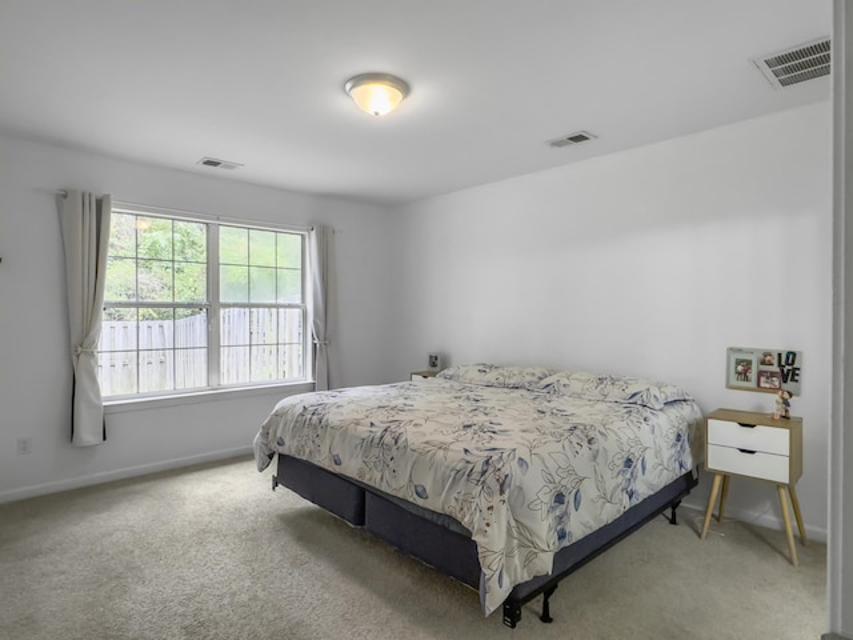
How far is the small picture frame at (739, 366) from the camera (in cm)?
314.1
